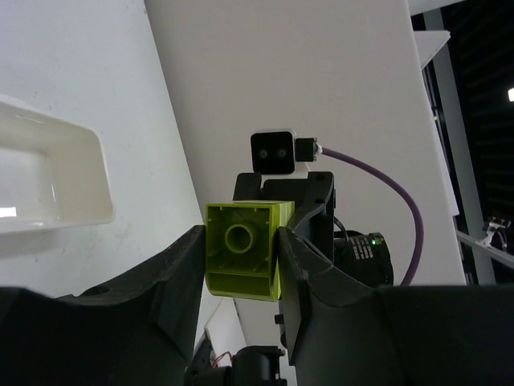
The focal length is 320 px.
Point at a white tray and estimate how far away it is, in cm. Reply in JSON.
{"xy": [54, 185], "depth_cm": 31.8}
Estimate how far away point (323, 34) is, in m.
0.68
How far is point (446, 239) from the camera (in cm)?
70.1
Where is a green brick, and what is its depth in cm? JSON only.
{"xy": [242, 259], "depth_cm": 14.6}
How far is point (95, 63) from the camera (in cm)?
44.4
